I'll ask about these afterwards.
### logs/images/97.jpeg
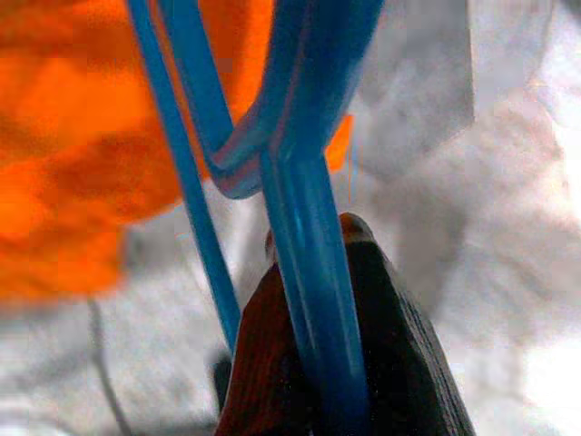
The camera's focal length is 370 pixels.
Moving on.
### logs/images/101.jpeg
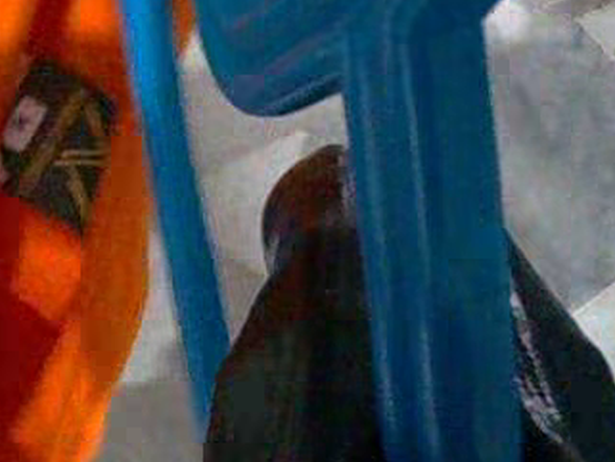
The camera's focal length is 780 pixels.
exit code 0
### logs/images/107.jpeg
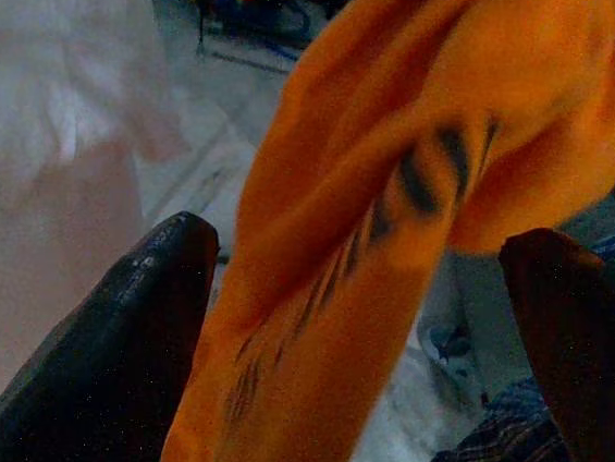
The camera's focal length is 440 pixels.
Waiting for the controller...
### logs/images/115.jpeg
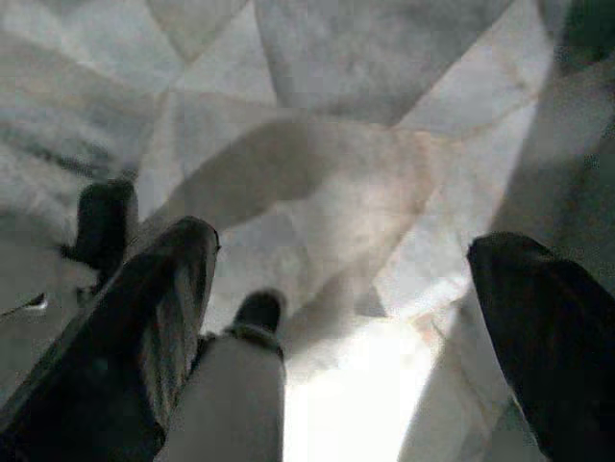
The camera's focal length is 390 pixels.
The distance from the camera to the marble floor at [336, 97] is 62.7 centimetres.
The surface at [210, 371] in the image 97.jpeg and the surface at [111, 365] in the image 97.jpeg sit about 24.8 centimetres from each other.
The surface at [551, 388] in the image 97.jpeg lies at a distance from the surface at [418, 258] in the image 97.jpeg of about 28.4 centimetres.
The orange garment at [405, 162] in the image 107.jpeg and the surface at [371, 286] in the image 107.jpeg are 2.4 centimetres apart.
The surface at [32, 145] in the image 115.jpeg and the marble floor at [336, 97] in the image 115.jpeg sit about 48.7 centimetres from each other.
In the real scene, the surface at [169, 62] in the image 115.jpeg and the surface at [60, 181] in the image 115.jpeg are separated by 25.3 centimetres, point to point.
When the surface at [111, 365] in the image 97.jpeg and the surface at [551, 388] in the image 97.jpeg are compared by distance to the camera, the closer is the surface at [551, 388] in the image 97.jpeg.
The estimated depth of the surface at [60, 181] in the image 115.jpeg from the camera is 61.1 centimetres.
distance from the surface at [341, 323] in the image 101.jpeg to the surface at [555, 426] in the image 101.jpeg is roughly 1.8 centimetres
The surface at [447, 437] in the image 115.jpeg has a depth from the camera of 64.7 centimetres.
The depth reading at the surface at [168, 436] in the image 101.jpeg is 70.1 centimetres.
